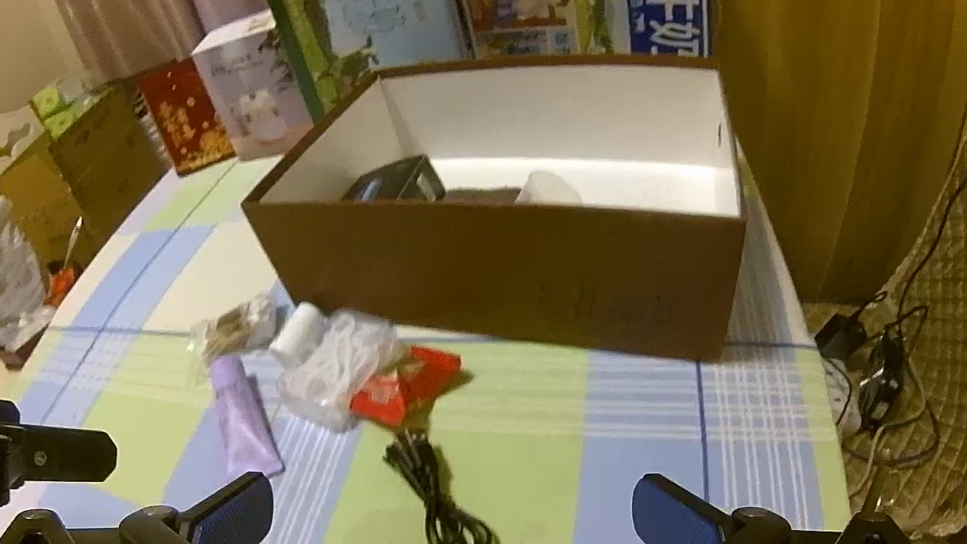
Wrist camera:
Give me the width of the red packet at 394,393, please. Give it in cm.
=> I'd estimate 3.2cm.
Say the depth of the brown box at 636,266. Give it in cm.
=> The brown box at 636,266 sits about 30.3cm away.
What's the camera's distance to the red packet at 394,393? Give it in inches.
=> 13.8in from the camera.
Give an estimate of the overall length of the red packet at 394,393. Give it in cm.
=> 7.0cm.
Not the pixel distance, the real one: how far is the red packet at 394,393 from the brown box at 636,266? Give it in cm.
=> Looks like 16.9cm.
